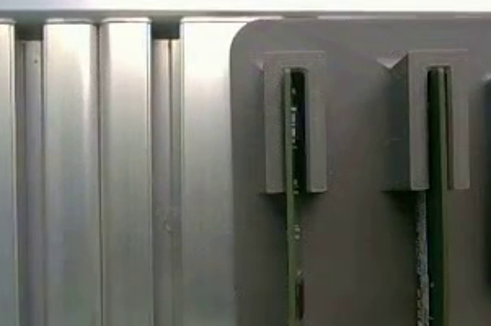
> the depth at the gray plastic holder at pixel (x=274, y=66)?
The gray plastic holder at pixel (x=274, y=66) sits about 163 mm away.
